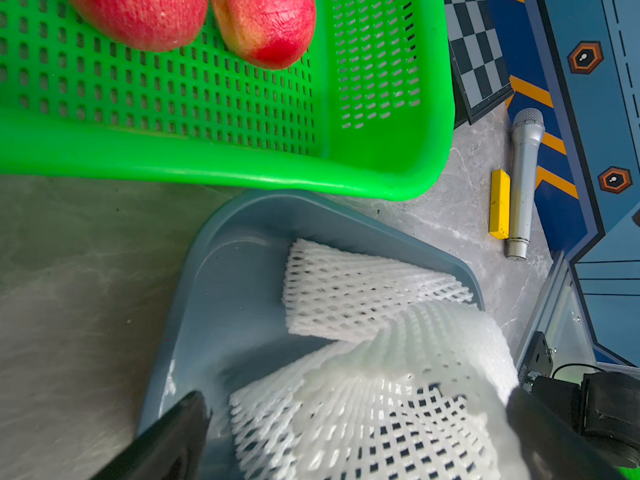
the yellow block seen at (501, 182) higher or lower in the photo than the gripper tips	higher
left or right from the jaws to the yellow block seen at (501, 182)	right
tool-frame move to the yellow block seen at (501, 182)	206 millimeters to the right; 52 millimeters down; 363 millimeters forward
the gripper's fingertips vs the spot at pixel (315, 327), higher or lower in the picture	lower
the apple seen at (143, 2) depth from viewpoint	136 millimeters
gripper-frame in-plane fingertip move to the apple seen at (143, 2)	95 millimeters to the left; 112 millimeters up
